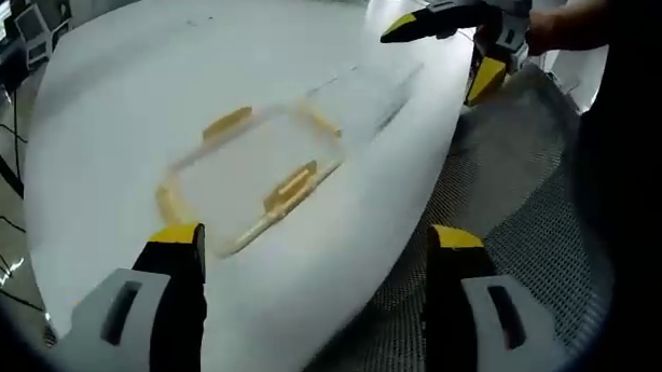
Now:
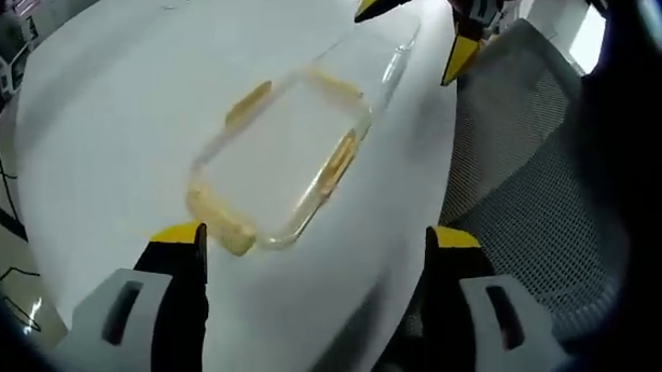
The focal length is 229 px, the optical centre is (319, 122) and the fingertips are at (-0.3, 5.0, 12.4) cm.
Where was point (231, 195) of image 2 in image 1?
[194, 201]
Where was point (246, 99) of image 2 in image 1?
[224, 120]
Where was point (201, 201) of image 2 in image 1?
[166, 200]
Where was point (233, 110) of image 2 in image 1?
[210, 127]
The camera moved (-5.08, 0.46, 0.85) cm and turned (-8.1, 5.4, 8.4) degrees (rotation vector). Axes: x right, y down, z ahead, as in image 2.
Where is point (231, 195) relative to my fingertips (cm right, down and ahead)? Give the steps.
Same point in image 1: (194, 201)
Lens distortion: too large to triangulate
Estimated depth ≈ 17.0 cm
Right of the camera ≈ -7.1 cm
Down from the camera ≈ 5.9 cm
Offset = (right, down, depth) - fingertips = (-7.1, 5.9, 17.0) - (-0.3, 5.0, 12.4) = (-6.8, 0.9, 4.6) cm
Would the fingertips close on that exact spot? no
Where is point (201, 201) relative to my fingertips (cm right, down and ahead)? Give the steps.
Same point in image 1: (166, 200)
Lens distortion: too large to triangulate
Estimated depth ≈ 15.0 cm
Right of the camera ≈ -8.9 cm
Down from the camera ≈ 5.9 cm
Offset = (right, down, depth) - fingertips = (-8.9, 5.9, 15.0) - (-0.3, 5.0, 12.4) = (-8.6, 0.9, 2.6) cm
Would the fingertips close on that exact spot? no
